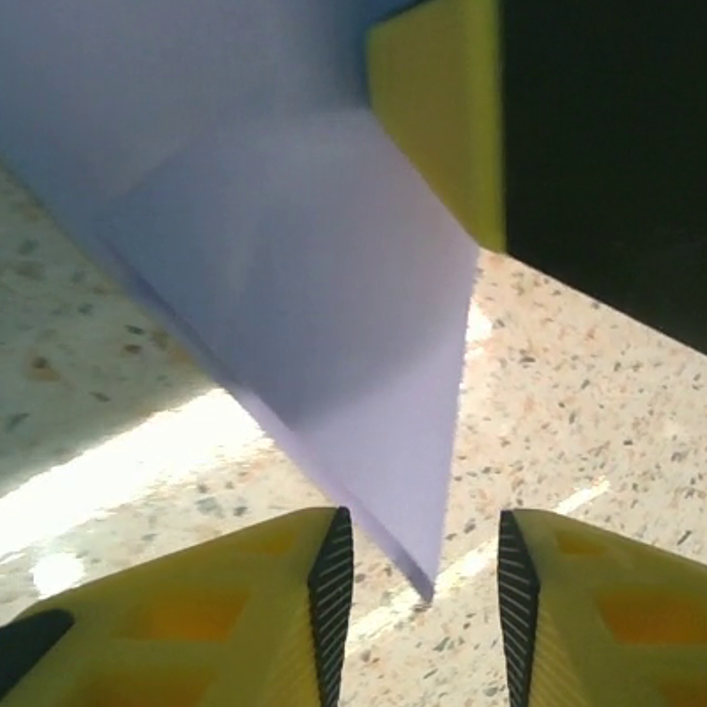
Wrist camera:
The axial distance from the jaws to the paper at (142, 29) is 0.036 m.
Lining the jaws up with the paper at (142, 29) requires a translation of 0.041 m to the left and 0.061 m up.
